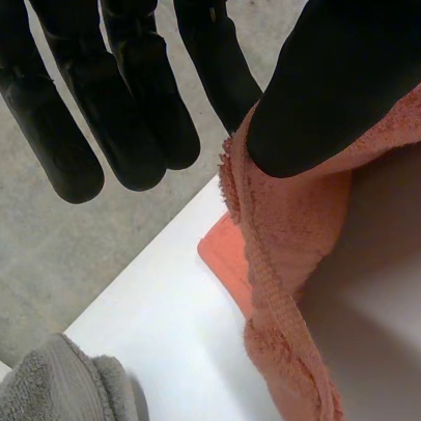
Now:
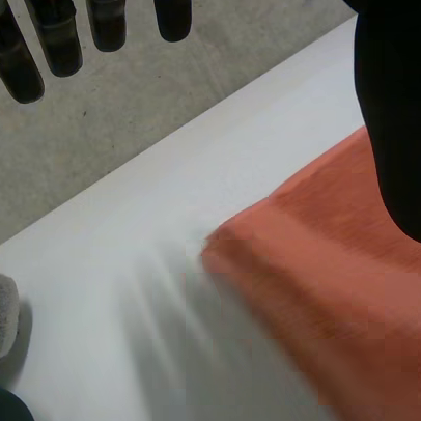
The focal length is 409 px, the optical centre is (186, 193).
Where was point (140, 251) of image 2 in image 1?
[238, 305]
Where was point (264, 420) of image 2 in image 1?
out of view
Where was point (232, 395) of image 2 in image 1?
out of view
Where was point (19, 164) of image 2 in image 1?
[85, 230]
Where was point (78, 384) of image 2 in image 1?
out of view
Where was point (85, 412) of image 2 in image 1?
out of view
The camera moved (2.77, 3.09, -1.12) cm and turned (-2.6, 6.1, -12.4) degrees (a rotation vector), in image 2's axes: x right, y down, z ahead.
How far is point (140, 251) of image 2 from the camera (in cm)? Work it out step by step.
In image 1: (238, 305)
Lens distortion: small
Corrected for the turn = (238, 305) rotated by (2.6, -6.1, 12.4) degrees = (171, 289)
Parallax in y = 289 - 251 = 38 px
Pixels from centre = 289 - 193 = 96 px
Depth = (focal length × move down - pixels from centre × move ahead) / parallax = (409 × 3.09 - 96 × (-1.12)) / 38 = (1263.81 - (-107.52)) / 38 = 1371.33 / 38 = 36.1 cm
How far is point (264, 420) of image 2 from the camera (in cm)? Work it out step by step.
In image 1: out of view, so can't triangulate
Depth ≈ 18.1 cm
